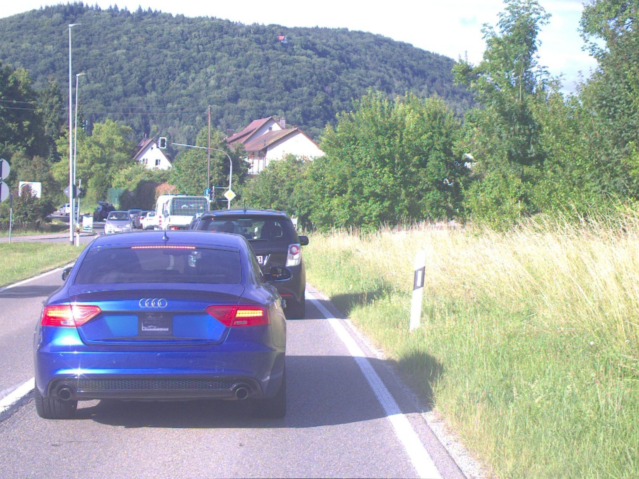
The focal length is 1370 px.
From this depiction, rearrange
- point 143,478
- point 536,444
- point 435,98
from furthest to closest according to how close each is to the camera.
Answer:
point 435,98 > point 536,444 > point 143,478

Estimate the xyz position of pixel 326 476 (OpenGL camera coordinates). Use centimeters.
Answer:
(4, -139, -808)

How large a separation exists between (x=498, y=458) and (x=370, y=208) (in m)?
48.1

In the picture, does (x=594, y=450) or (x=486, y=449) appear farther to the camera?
(x=486, y=449)

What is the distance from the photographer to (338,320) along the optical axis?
19.8 meters

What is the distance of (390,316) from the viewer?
18.1 metres

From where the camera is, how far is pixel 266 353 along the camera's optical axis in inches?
361

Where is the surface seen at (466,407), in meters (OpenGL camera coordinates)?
(1.08, -1.22, -10.03)

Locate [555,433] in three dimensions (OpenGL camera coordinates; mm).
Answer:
(1500, -1226, -8710)

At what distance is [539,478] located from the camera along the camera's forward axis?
7.70 m

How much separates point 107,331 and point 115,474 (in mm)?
1269

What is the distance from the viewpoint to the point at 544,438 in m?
8.48

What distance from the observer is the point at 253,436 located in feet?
31.1

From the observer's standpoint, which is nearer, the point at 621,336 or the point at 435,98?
the point at 621,336

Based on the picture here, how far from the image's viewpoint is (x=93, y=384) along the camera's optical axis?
905 centimetres

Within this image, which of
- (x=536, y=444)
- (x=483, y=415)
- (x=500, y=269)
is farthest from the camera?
(x=500, y=269)

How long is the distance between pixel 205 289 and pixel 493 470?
2.29 metres

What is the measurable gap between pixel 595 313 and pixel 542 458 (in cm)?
640

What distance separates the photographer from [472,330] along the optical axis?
15102 mm

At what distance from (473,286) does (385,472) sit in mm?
12449

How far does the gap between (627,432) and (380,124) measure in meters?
49.9

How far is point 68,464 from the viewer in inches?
327

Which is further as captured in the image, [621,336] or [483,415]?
[621,336]
